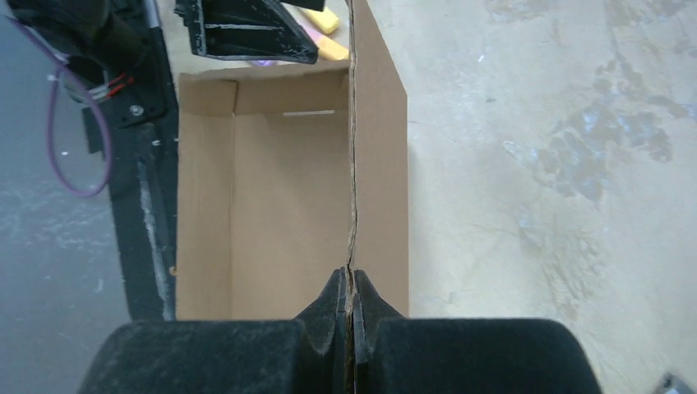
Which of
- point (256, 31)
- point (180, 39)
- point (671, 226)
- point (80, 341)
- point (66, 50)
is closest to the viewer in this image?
point (256, 31)

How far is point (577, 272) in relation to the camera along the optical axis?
1.222 ft

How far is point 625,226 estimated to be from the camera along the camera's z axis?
1.222 ft

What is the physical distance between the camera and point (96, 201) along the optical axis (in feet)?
1.483

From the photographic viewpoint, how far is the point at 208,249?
358 mm

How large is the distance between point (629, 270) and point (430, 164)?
23.3 cm

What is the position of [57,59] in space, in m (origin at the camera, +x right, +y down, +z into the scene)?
(-0.370, -0.177, 0.439)

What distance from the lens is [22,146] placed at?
18.85 inches

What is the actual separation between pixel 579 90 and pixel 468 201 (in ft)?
0.583

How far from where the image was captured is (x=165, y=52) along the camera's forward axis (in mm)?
476

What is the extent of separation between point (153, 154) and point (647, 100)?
0.586 meters

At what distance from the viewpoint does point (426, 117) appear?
418 millimetres

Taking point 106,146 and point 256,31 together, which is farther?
point 106,146

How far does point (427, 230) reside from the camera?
1.309ft

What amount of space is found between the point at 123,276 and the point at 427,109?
41.9 cm

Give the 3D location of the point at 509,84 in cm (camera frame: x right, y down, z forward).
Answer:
(17.8, -13.6, 41.0)

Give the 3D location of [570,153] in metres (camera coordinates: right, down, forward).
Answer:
(0.237, -0.054, 0.391)

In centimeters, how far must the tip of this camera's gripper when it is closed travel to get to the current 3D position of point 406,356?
11.6

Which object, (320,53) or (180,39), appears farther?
(180,39)

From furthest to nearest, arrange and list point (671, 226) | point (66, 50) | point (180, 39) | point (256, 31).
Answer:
point (180, 39), point (66, 50), point (671, 226), point (256, 31)

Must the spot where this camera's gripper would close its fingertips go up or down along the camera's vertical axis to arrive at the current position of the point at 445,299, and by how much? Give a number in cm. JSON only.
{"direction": "down", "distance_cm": 7.9}

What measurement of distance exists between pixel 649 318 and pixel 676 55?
0.945ft

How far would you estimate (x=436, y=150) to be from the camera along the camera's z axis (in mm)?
411

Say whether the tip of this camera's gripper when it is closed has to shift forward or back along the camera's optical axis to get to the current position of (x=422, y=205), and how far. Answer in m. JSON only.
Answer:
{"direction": "forward", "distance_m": 0.256}

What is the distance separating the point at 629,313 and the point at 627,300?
13 mm

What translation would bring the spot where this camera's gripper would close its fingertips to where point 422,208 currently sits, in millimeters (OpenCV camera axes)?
(77, -19, 255)

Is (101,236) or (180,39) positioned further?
(180,39)
